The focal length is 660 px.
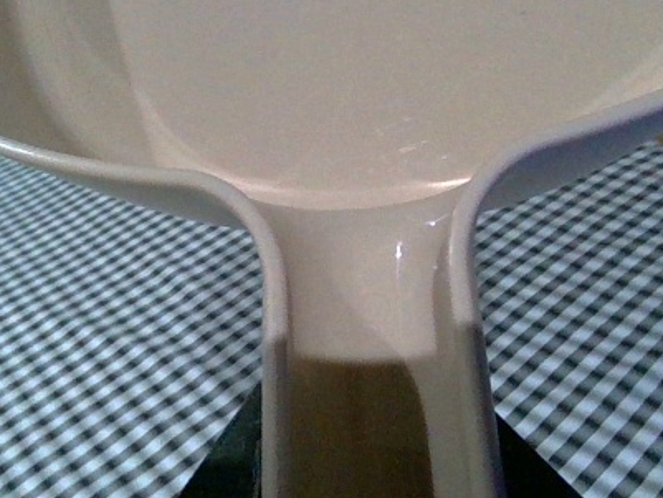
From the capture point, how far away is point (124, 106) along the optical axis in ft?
0.585

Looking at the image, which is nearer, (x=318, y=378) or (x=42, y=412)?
(x=318, y=378)

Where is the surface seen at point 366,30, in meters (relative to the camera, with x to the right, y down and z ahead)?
(0.009, -0.056, 0.170)

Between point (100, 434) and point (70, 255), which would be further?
point (70, 255)

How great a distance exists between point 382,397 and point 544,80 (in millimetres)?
102

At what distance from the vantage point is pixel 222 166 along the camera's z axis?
0.167 meters

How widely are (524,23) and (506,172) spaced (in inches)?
3.63

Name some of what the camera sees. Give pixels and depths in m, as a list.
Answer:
- cream dustpan [323, 27]: 0.172 m

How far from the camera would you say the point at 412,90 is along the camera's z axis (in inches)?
6.47

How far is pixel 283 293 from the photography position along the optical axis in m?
0.085

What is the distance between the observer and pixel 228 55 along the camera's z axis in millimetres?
177

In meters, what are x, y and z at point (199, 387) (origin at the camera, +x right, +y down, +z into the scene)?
(-0.104, 0.109, 0.511)

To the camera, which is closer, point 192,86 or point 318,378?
point 318,378

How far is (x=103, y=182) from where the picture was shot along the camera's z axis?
0.327ft

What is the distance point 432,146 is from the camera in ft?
0.521

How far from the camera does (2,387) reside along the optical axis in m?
0.543

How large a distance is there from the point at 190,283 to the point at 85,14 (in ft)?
1.475

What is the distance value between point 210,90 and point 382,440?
118 millimetres
